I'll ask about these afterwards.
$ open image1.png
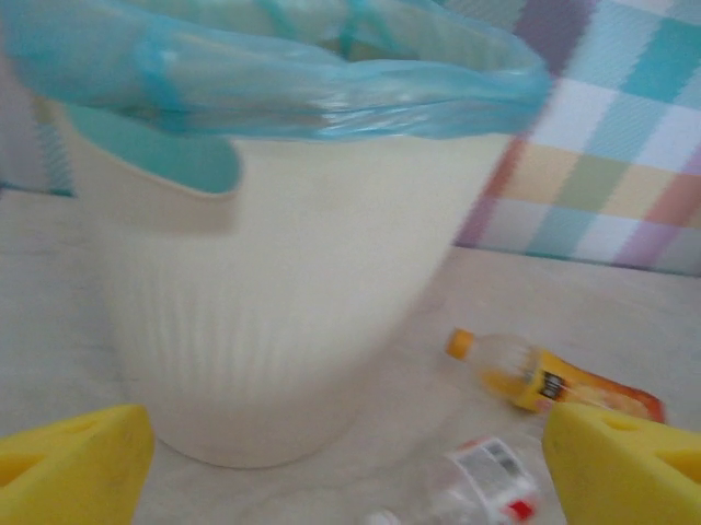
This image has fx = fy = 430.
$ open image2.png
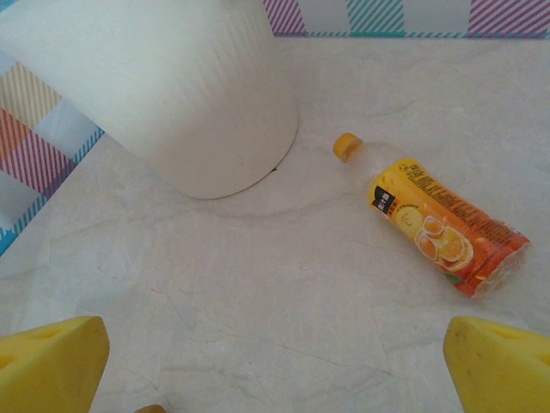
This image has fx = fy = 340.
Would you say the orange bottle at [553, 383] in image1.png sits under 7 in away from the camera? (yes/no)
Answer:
no
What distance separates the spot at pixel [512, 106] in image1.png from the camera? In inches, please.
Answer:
6.3 in
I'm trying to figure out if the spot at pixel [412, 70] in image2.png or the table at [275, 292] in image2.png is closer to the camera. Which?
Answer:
the table at [275, 292] in image2.png
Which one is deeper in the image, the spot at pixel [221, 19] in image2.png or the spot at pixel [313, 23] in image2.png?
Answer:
the spot at pixel [313, 23] in image2.png
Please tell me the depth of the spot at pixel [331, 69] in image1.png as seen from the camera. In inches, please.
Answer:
4.9 in
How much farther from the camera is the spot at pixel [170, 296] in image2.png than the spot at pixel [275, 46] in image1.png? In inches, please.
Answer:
11.2 in
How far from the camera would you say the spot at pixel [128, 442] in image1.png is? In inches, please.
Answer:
3.3 in
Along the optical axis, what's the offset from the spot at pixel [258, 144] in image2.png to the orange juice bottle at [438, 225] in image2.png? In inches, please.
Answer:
-5.0 in
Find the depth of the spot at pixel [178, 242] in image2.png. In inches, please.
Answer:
17.6 in
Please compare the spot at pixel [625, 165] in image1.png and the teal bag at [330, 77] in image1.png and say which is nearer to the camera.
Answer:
the teal bag at [330, 77] in image1.png
